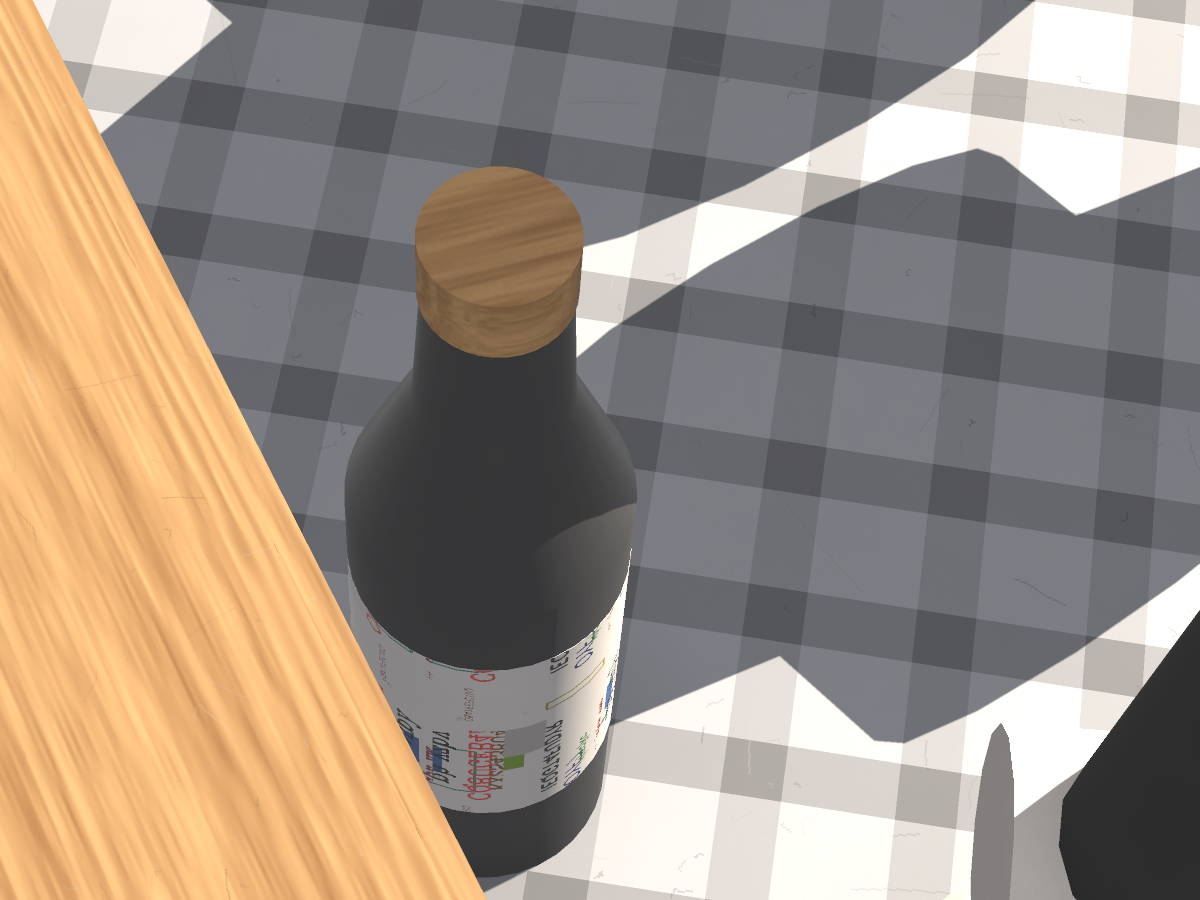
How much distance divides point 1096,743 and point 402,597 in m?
0.141

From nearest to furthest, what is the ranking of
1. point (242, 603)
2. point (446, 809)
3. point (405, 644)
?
point (242, 603) < point (405, 644) < point (446, 809)

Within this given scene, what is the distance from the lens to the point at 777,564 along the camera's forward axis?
75.8cm

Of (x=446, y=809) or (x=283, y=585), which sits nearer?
(x=283, y=585)

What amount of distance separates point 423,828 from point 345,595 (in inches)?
14.72

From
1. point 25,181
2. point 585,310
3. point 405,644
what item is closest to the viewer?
point 25,181

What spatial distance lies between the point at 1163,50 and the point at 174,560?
51.8cm

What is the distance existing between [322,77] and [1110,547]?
25.3 centimetres

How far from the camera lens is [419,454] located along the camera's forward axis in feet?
1.877

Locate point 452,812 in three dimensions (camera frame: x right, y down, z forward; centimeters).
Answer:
(-3.4, 8.3, 67.9)

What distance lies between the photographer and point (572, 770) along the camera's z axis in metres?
0.677

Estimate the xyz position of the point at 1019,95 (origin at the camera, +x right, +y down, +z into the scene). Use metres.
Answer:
(0.118, -0.100, 0.836)

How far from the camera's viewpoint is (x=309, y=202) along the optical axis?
2.646ft

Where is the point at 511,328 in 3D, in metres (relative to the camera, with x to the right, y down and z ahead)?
(-0.016, -0.022, 0.526)

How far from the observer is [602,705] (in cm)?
66.4

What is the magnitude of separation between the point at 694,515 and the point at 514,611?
178 millimetres

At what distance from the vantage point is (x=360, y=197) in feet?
2.652

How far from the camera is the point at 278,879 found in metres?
0.372

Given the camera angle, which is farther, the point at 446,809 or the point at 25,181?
the point at 446,809

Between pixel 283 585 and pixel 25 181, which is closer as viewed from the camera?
pixel 283 585

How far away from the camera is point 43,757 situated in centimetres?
37.9

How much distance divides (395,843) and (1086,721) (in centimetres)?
39.4

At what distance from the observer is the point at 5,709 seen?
1.253 ft
